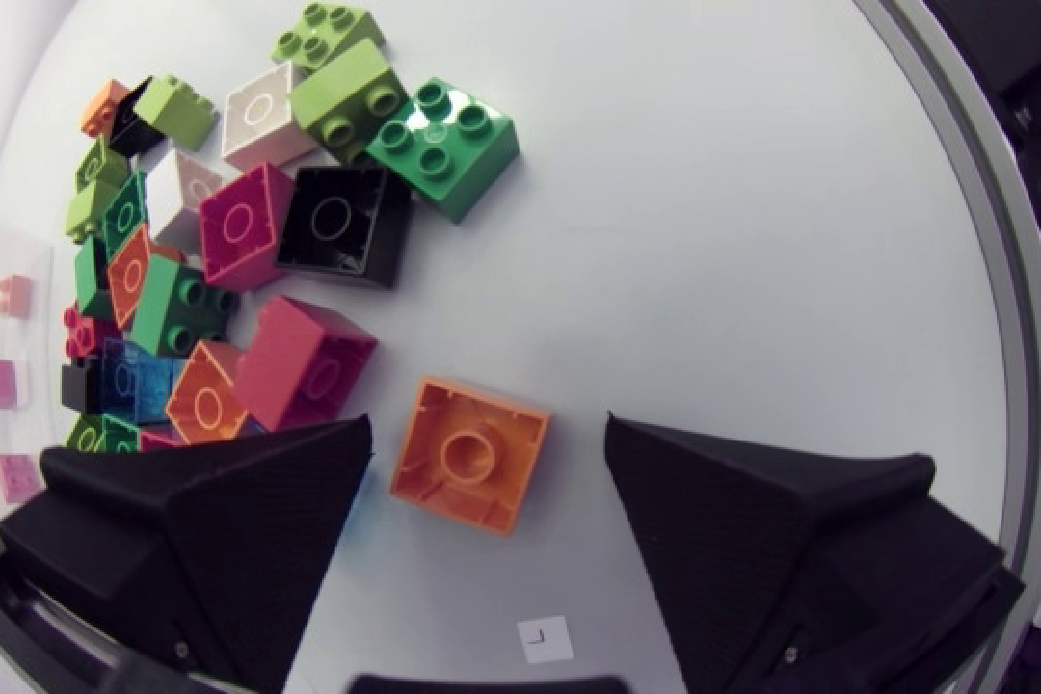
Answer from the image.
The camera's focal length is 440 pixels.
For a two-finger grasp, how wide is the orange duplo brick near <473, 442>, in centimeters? 3.1 centimeters.
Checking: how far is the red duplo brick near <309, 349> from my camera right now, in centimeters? 10.0 centimeters.
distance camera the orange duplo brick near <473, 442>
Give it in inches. 4.1 inches.
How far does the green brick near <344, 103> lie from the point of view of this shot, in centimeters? 11.0 centimeters.
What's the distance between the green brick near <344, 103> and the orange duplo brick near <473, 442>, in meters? 0.099 meters.
